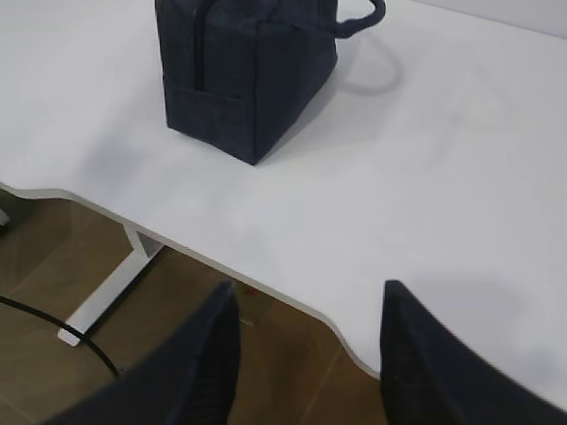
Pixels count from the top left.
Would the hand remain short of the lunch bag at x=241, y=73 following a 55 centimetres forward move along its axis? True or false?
False.

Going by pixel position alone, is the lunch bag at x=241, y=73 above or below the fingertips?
Above.

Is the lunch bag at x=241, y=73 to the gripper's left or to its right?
Left.

